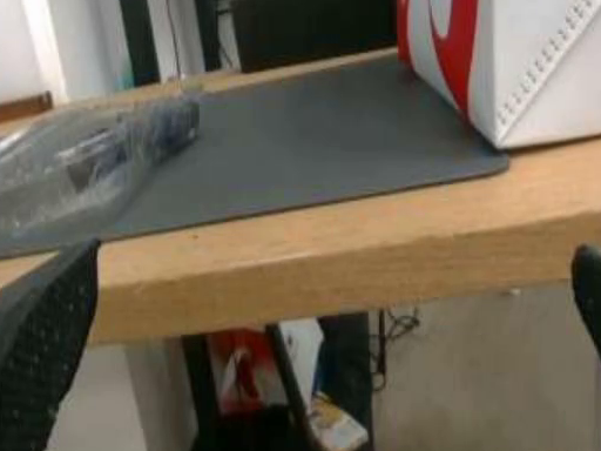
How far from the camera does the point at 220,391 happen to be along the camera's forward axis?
1.41 m

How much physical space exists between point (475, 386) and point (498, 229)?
4.397 feet

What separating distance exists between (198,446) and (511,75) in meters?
1.21

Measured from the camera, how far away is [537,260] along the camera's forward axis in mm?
231

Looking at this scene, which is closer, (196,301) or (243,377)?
(196,301)

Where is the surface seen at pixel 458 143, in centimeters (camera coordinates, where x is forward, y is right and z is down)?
(32.2, 8.9, -3.4)

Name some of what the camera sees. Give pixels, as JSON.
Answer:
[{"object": "container", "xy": [62, 155]}]

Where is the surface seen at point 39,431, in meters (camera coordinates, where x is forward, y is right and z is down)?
(0.091, -0.043, 0.025)

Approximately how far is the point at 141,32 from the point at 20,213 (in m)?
0.78

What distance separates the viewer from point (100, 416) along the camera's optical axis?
1109mm

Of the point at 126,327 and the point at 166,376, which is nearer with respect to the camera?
the point at 126,327

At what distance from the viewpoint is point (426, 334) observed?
1713 mm

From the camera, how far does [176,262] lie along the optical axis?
26.1 centimetres

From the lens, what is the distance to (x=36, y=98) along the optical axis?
2.974ft

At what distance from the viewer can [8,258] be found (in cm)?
30.7

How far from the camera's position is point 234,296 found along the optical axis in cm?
24.8

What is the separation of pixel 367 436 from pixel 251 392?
307mm
